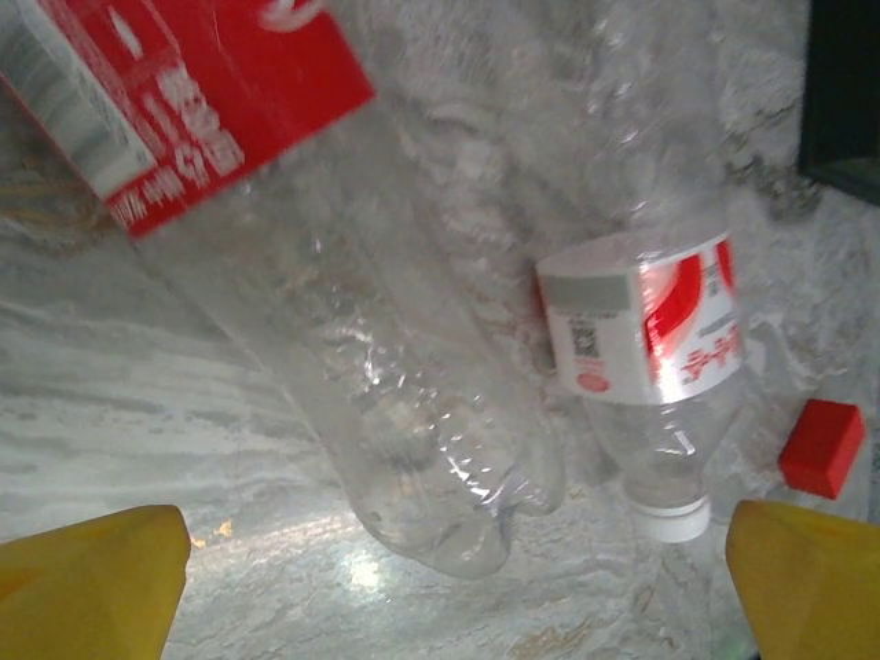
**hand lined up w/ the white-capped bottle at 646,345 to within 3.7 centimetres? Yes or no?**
no

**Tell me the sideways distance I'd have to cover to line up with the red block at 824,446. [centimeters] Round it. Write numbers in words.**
twenty-four centimetres to the right

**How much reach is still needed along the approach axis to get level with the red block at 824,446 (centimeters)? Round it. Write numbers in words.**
twenty-two centimetres

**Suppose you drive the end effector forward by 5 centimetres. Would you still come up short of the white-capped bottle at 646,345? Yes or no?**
yes

